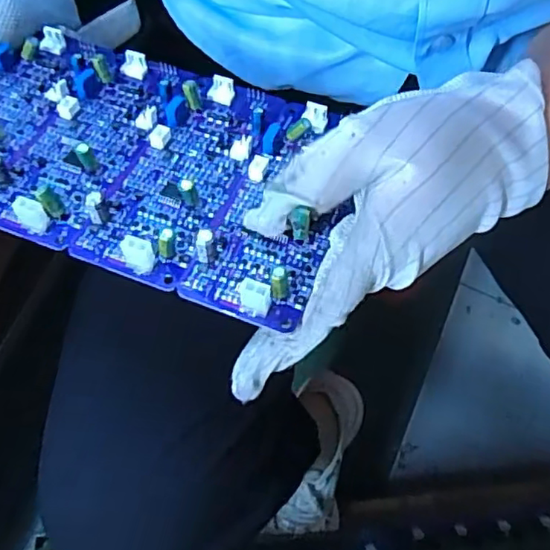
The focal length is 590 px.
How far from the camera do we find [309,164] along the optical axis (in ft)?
0.720

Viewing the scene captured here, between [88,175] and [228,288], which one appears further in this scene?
[88,175]

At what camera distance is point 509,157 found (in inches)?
8.64

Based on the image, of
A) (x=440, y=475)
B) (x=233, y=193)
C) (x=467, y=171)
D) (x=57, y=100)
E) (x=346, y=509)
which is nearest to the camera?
(x=467, y=171)

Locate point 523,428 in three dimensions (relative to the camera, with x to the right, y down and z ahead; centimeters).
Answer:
(41.4, 25.0, 98.6)

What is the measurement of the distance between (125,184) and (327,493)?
580mm

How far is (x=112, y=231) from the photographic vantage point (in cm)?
23.7

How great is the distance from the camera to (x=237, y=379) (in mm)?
228

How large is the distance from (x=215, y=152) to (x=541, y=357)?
2.962 feet

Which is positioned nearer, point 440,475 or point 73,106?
point 73,106

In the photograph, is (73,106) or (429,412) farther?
(429,412)

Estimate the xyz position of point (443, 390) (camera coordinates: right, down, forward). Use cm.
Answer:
(28.2, 18.7, 98.4)

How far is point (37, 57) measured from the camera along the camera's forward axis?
0.292m

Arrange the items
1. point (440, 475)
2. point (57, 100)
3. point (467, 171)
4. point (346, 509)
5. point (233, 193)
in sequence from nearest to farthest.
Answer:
point (467, 171) < point (233, 193) < point (57, 100) < point (346, 509) < point (440, 475)

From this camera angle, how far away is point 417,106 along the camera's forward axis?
8.42 inches

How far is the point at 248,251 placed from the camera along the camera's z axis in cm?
23.2

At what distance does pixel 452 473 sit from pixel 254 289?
86.9cm

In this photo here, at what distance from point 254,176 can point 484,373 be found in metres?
0.859

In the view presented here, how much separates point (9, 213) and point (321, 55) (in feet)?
0.628

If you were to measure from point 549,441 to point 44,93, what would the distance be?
38.06 inches

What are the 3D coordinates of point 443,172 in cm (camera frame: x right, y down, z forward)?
(6.2, -3.8, 20.9)

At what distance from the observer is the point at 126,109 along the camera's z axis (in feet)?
0.902

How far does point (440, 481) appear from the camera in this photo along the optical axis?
95.7cm
